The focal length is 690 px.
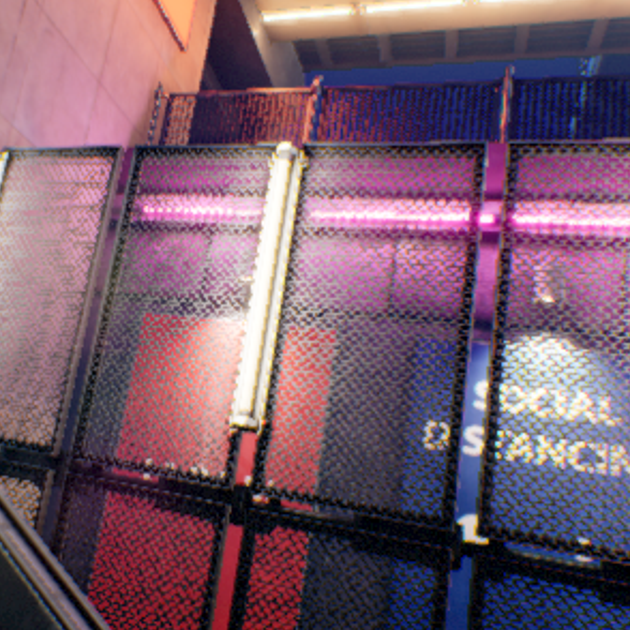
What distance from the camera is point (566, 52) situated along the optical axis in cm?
2029

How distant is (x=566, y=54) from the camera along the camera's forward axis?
66.7ft

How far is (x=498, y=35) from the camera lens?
20.3m

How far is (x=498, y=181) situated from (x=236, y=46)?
10423 millimetres

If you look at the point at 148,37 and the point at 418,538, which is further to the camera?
the point at 148,37

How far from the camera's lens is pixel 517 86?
386 inches

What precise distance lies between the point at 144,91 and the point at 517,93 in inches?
209

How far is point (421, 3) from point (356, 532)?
1505 cm

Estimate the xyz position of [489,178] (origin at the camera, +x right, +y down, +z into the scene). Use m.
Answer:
(1.98, -1.65, 8.88)

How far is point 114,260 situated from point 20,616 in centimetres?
244

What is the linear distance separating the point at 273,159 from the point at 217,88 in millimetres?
14846

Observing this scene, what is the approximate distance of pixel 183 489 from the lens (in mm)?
4381

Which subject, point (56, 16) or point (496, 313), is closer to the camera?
point (496, 313)

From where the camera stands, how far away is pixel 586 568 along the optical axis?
4013mm

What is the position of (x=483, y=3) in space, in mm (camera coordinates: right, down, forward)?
(3523, -6964, 16377)

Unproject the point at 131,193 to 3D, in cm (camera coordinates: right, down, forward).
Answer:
(-140, -91, 497)

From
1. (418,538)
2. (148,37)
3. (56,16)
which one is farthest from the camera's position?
(148,37)

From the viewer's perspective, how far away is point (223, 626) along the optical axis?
25.4 feet

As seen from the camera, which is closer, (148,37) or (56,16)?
(56,16)

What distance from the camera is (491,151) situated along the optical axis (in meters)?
8.98

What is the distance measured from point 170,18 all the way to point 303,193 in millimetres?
7691

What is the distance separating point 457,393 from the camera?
422cm

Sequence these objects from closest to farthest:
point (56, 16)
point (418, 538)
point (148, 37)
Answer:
1. point (418, 538)
2. point (56, 16)
3. point (148, 37)
